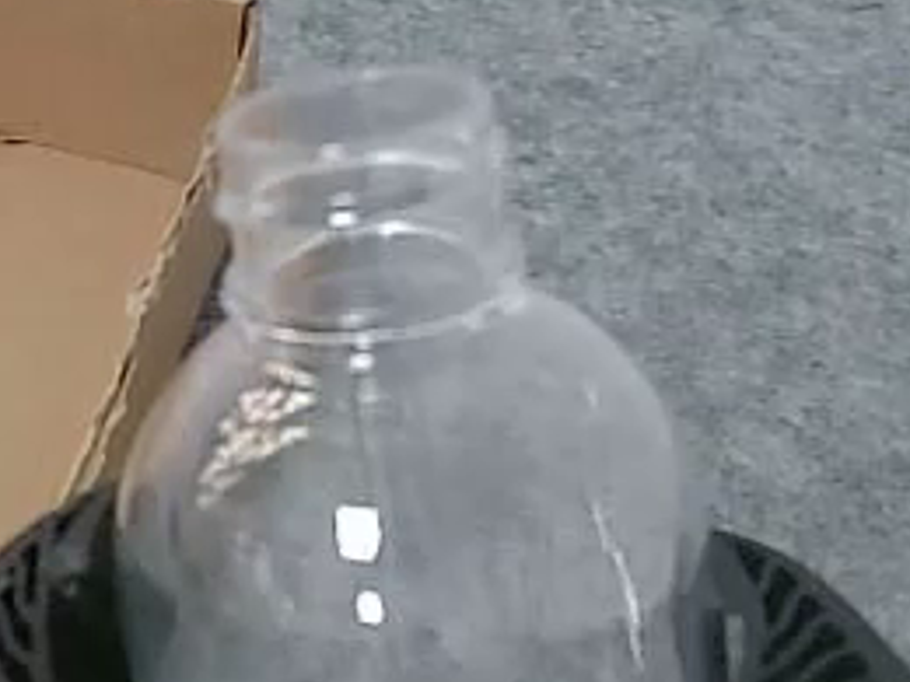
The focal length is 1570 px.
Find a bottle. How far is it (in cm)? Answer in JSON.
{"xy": [411, 543], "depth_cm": 11.2}
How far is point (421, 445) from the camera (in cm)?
11.4
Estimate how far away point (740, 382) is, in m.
0.343
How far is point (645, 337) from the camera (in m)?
0.349
